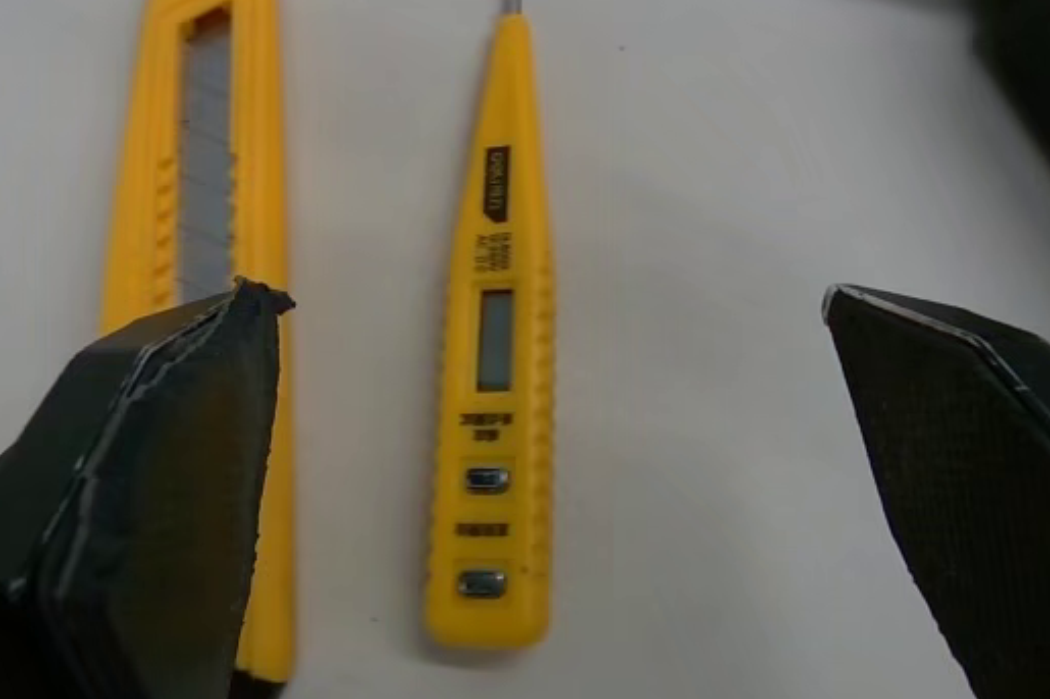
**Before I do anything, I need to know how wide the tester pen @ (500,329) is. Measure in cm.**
about 1.8 centimeters

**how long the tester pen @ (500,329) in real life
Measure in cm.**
about 11.8 centimeters

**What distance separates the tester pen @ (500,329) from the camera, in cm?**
about 13.7 centimeters

